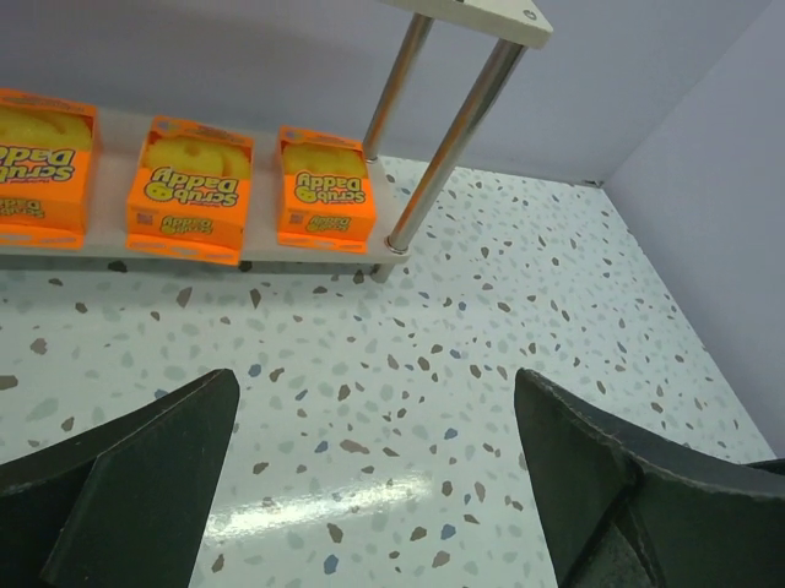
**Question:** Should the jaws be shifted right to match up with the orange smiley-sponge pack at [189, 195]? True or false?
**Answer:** false

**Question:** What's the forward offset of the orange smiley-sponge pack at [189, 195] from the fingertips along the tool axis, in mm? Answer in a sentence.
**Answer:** It's 293 mm.

